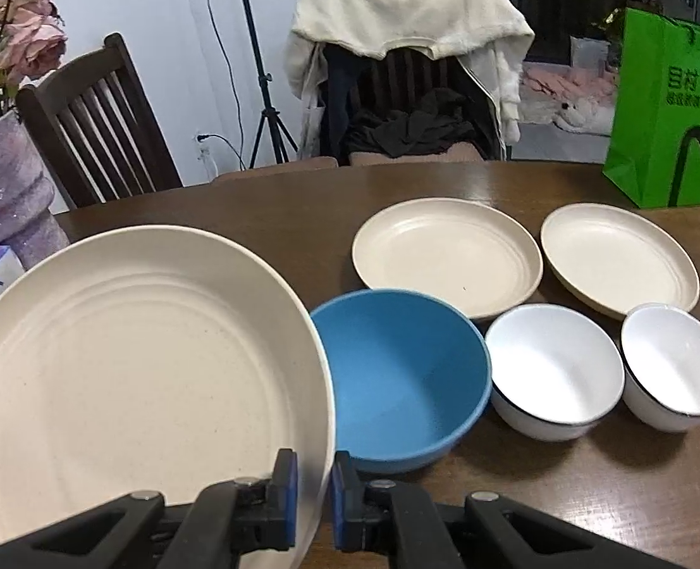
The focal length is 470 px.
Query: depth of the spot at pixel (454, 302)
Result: 47.7 centimetres
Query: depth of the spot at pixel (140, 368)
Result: 18.3 centimetres
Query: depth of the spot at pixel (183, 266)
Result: 19.7 centimetres
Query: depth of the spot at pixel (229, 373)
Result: 17.8 centimetres
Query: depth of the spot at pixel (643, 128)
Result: 55.0 centimetres
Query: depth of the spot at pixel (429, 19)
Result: 118.5 centimetres
